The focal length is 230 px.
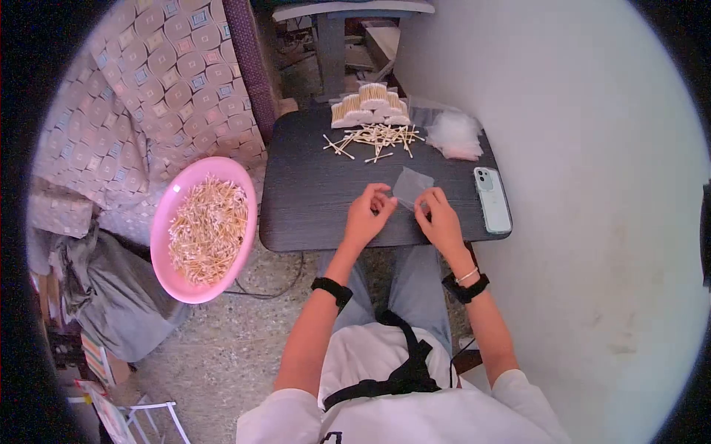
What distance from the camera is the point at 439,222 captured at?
0.395 m

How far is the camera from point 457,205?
0.473 m

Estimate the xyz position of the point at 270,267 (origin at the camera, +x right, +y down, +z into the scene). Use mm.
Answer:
(-437, 140, 897)

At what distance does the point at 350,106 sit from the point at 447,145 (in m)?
0.252

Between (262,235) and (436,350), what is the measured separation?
0.444 metres

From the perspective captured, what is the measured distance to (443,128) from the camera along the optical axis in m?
0.526

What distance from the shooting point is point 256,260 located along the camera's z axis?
35.48 inches

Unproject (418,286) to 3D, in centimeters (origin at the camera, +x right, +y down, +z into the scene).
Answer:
(12.3, 13.9, 58.9)

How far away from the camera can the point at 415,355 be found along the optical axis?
389 millimetres

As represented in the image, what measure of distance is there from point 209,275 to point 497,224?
2.200 feet

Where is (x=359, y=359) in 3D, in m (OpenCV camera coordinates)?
(-0.024, 0.239, 0.391)

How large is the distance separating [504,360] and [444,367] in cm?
13.3

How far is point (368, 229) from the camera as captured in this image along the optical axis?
0.399 metres

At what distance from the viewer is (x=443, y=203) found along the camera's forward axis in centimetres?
40.4

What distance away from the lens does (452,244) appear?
385mm

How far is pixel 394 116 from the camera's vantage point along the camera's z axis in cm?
49.8

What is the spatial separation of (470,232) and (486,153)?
23.7 cm

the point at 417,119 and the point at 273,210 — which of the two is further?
the point at 417,119

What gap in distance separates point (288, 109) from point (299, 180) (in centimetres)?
28.6
